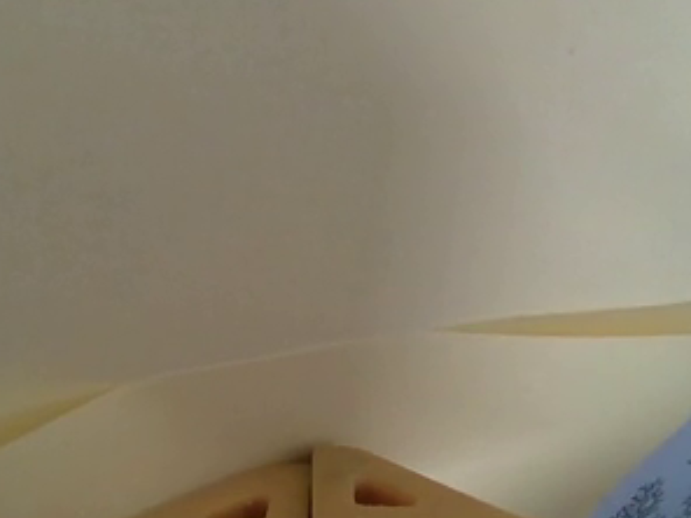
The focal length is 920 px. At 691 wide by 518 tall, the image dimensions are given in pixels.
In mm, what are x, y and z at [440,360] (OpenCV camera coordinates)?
(9, 10, 95)

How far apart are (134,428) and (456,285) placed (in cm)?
3.3

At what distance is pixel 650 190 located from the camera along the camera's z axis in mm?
96

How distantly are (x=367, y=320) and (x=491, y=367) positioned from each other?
0.021 metres

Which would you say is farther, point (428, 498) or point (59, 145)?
point (428, 498)

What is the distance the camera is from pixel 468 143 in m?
0.078

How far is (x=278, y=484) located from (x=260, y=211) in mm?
28

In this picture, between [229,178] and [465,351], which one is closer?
[229,178]

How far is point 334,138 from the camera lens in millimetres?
70

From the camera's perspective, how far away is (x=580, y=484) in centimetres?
13.0

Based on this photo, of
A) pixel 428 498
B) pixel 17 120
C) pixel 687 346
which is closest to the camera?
pixel 17 120

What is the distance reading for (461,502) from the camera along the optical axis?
0.264 feet

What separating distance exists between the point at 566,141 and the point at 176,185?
3.8cm

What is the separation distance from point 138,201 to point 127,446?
25 millimetres

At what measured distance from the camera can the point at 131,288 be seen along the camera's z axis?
2.72 inches

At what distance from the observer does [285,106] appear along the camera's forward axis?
0.066 meters

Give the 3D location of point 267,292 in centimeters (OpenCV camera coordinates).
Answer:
(-0.7, 0.3, 7.7)

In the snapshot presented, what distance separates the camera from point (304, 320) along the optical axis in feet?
0.266

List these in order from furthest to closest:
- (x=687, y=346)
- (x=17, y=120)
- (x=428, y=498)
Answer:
(x=687, y=346) → (x=428, y=498) → (x=17, y=120)

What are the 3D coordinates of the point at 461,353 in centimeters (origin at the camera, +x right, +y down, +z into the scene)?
(1.2, 0.9, 9.6)

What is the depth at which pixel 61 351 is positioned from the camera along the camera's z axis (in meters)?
0.069

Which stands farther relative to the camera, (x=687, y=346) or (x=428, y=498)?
(x=687, y=346)
